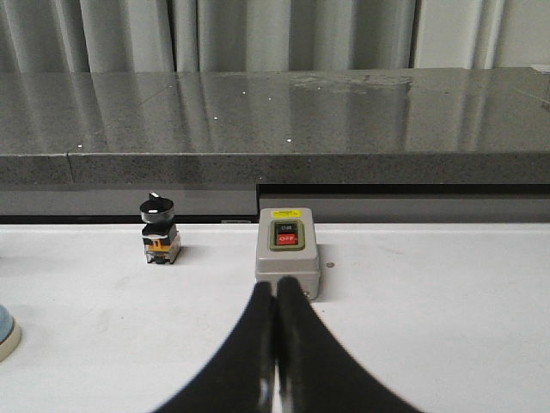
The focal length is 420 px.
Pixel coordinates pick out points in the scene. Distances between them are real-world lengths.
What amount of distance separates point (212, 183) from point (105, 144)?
148mm

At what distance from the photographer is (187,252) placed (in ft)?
1.576

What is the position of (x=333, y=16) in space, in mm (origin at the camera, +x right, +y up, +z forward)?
(151, 445, 1055)

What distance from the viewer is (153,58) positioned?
3.450 ft

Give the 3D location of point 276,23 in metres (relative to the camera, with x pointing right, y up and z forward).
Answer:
(0.010, 0.421, 1.038)

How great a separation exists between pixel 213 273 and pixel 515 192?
0.369m

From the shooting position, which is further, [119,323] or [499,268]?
[499,268]

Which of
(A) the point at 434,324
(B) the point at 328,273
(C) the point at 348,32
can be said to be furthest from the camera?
(C) the point at 348,32

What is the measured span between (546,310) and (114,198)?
0.479 m

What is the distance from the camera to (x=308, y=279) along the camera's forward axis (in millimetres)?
385

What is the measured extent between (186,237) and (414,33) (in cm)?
83.2

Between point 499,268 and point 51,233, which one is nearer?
point 499,268

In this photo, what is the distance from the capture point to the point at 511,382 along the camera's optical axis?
311mm

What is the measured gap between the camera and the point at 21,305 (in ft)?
1.326

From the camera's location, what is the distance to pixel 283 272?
1.257 feet

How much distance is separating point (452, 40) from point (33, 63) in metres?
1.048

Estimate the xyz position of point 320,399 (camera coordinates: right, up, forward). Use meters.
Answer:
(0.007, -0.030, 0.062)

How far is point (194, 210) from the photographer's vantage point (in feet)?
1.785

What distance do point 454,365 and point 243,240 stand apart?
0.258 meters

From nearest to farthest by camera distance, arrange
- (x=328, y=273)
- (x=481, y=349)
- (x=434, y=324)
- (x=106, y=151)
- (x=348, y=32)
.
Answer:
(x=481, y=349) → (x=434, y=324) → (x=328, y=273) → (x=106, y=151) → (x=348, y=32)

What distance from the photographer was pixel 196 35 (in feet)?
3.400

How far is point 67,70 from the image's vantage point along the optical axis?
1.102m

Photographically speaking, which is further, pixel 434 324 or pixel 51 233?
pixel 51 233
